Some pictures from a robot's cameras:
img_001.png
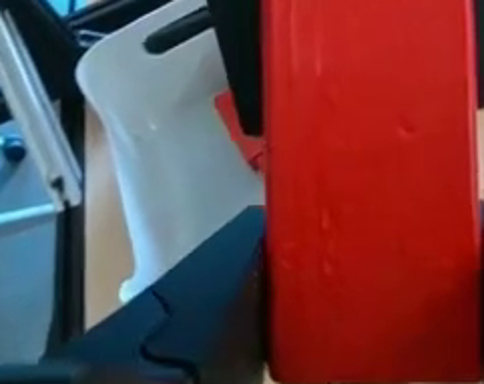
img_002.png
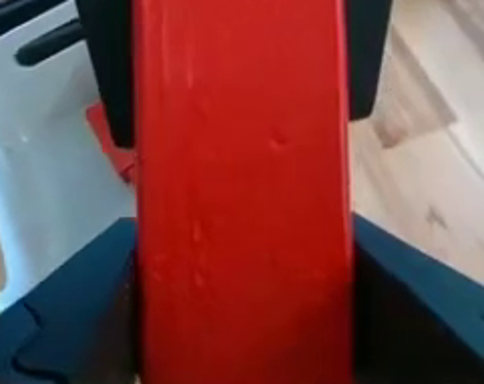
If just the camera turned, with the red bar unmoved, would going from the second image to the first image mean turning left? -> yes
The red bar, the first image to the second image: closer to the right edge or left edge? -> left edge
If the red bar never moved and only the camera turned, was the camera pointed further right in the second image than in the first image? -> yes
